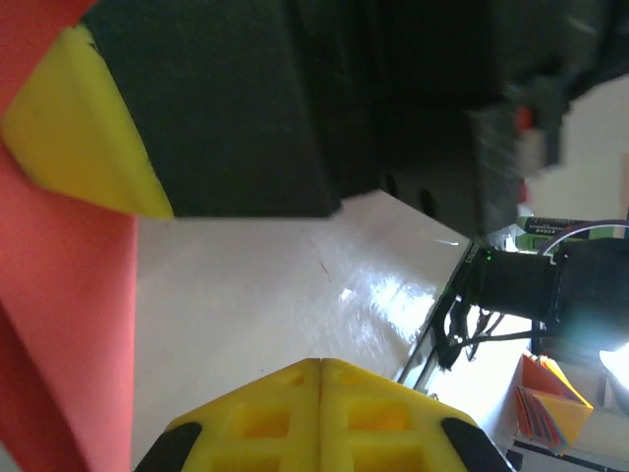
**How much distance lies between the paper at pixel (59, 325) and the spot at pixel (329, 61), point to point?
A. 6.3 centimeters
B. 9.3 centimeters
C. 4.3 centimeters
D. 3.0 centimeters**
B.

**How far away from the viewer does the paper at pixel (59, 325) sit?
A. 3.4 centimeters
B. 2.0 centimeters
C. 9.9 centimeters
D. 5.8 centimeters**
C.

**How far does the spot at pixel (574, 144) sit from the spot at pixel (75, 162)?
A. 37.2 centimeters
B. 64.8 centimeters**
B.

**Give me the range from the camera to the spot at pixel (31, 235).
A. 9.3 centimeters
B. 4.7 centimeters**
A.

